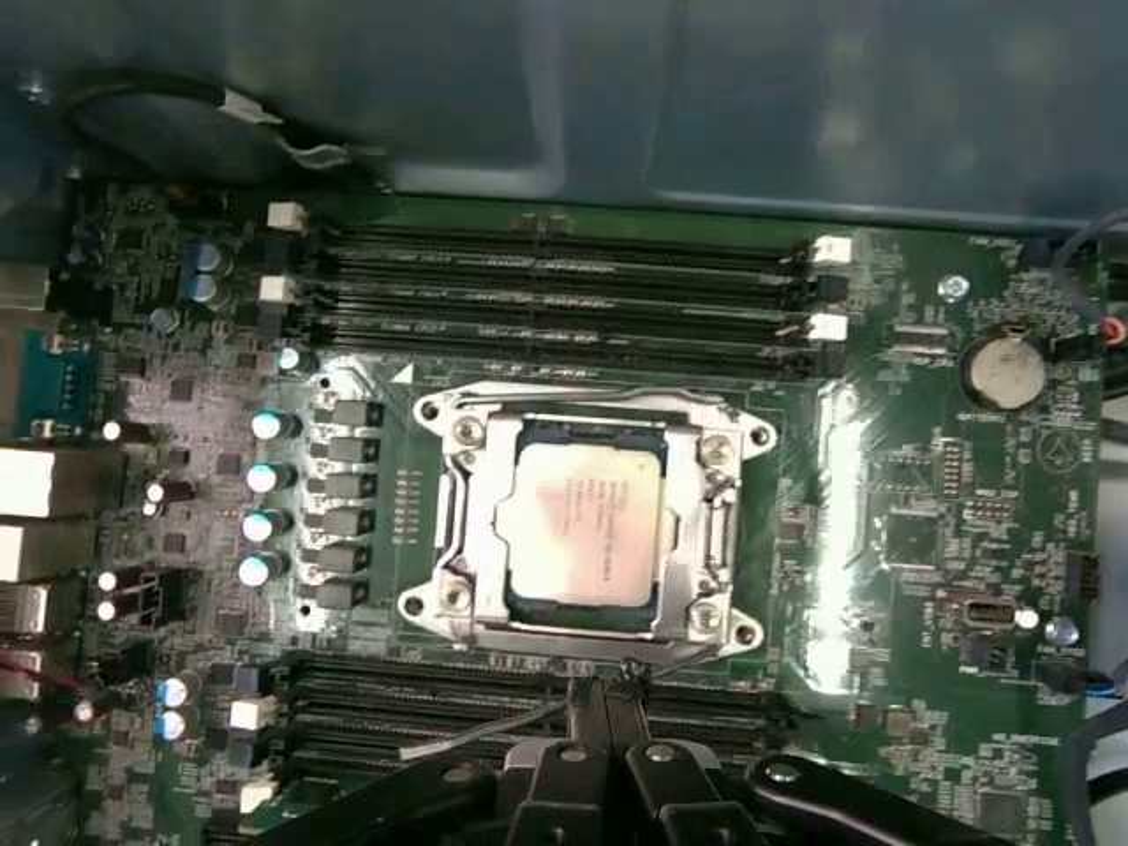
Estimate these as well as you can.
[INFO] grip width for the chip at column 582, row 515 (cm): 4.4
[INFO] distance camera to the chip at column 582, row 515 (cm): 19.3
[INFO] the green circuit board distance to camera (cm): 19.8
